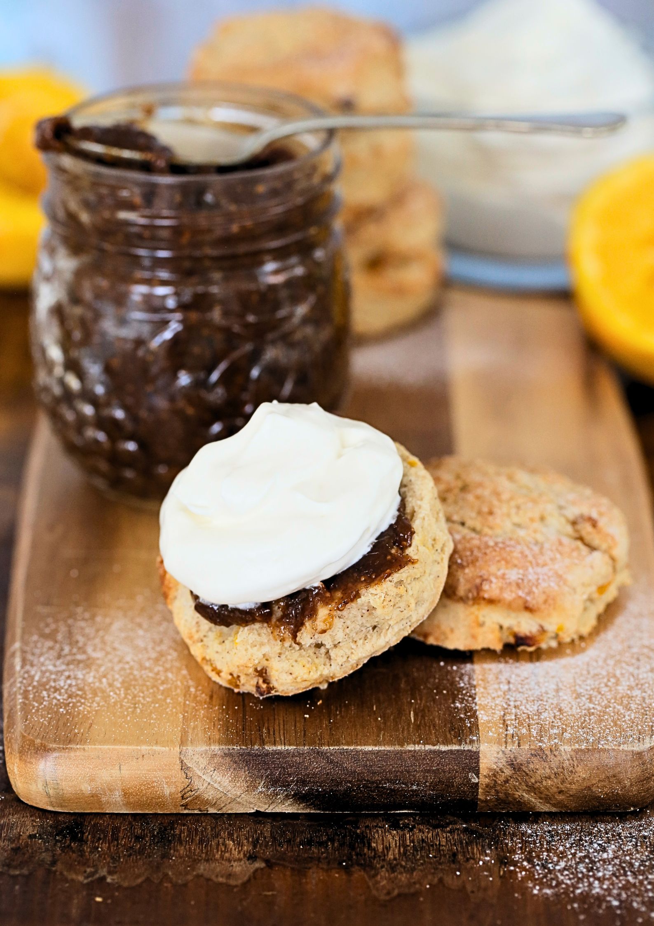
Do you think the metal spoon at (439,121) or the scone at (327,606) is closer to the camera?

The scone, by the look of it.

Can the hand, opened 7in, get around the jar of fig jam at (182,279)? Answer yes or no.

Yes.

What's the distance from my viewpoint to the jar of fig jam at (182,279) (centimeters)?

37.2cm.

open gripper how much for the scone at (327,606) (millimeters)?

59mm

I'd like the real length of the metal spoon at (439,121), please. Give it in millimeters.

Best guess, 135mm.

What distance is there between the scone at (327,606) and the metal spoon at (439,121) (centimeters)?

Straight line: 13.1cm.

